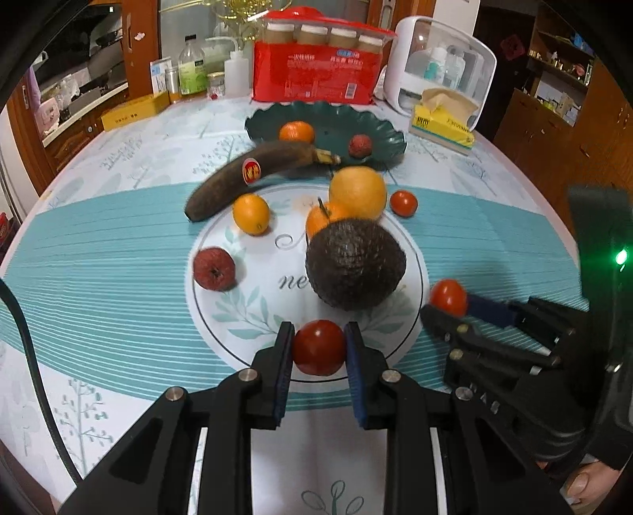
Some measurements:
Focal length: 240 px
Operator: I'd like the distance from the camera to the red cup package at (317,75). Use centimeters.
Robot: Approximately 39.9 cm.
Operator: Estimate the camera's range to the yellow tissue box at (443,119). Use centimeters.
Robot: Approximately 36.3 cm.
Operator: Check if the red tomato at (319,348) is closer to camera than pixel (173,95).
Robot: Yes.
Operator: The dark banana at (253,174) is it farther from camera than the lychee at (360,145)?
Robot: No.
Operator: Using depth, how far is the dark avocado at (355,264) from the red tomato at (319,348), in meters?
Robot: Approximately 0.052 m.
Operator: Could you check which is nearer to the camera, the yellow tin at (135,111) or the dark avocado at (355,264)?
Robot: The dark avocado.
